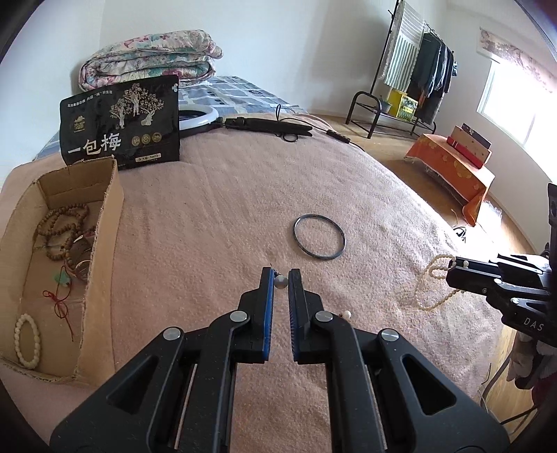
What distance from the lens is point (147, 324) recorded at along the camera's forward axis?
14.8cm

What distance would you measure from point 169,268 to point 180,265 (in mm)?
12

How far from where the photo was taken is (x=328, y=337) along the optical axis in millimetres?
71

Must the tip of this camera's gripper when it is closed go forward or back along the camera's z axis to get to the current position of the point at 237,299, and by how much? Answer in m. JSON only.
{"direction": "forward", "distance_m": 0.057}

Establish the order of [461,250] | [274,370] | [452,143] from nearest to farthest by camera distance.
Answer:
[274,370], [461,250], [452,143]

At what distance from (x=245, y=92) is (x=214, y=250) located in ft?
3.075

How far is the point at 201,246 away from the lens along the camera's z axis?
8.79 inches

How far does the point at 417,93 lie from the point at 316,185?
2456 mm

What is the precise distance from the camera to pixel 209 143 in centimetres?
40.2

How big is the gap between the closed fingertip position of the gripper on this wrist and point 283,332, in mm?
78

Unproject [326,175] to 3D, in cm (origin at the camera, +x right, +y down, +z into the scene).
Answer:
(8.5, -8.2, 38.3)

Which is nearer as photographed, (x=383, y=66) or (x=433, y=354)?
(x=433, y=354)

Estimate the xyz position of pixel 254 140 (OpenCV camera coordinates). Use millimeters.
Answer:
(-54, -170, 441)

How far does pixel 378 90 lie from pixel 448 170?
1.051m

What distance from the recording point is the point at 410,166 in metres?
1.498

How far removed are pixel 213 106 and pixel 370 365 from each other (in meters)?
0.774

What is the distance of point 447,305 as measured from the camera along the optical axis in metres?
0.216

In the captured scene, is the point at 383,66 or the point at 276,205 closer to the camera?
the point at 276,205

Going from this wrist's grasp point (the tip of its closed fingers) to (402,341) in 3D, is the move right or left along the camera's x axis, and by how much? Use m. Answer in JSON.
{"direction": "right", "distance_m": 0.046}

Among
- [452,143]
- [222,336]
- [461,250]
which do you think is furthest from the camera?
[452,143]

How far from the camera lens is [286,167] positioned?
379mm

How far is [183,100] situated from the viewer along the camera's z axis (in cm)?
68.9

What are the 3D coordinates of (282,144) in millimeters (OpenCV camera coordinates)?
(6, -164, 451)

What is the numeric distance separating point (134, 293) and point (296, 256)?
179 mm

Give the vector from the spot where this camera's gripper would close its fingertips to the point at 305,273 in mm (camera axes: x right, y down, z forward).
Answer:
(27, 22, 93)

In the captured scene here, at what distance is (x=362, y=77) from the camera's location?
1799mm

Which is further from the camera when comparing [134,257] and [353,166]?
[353,166]
